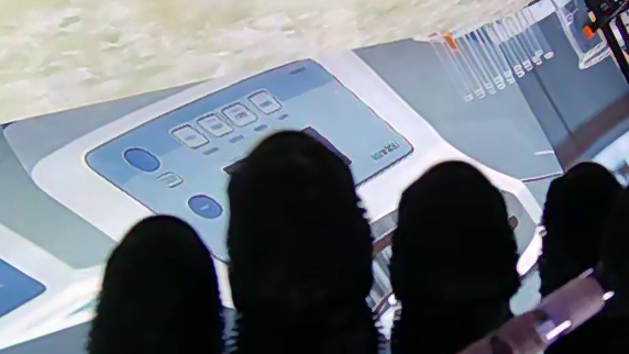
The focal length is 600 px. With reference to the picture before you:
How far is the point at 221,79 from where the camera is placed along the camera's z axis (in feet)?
2.33

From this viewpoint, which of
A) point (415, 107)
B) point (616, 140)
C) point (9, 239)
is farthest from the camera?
point (616, 140)

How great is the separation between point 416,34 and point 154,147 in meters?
0.40

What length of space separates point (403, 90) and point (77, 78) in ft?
1.53

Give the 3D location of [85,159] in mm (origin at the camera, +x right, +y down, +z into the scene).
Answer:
(-196, -12, 598)

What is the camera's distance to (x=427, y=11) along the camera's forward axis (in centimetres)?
75.5

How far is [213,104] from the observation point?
27.21 inches

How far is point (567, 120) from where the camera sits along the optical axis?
1.08 m

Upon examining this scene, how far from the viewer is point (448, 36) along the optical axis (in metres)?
0.97

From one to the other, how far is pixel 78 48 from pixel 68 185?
16.3 centimetres

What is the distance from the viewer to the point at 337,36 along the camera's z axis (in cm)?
69.2

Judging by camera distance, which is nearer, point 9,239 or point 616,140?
point 9,239

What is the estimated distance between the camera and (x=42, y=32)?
1.363ft

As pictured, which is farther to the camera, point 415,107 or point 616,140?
point 616,140

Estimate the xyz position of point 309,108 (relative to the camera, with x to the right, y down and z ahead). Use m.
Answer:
(-0.001, -0.081, 0.755)

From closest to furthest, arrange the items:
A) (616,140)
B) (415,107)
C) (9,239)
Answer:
(9,239)
(415,107)
(616,140)

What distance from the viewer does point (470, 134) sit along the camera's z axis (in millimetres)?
900

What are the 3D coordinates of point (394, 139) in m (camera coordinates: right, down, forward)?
(0.108, -0.050, 0.807)

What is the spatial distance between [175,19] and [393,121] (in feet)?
1.32

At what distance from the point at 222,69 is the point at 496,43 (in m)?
0.61

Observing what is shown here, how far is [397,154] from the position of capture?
80.0cm

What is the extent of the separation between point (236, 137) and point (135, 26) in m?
0.24
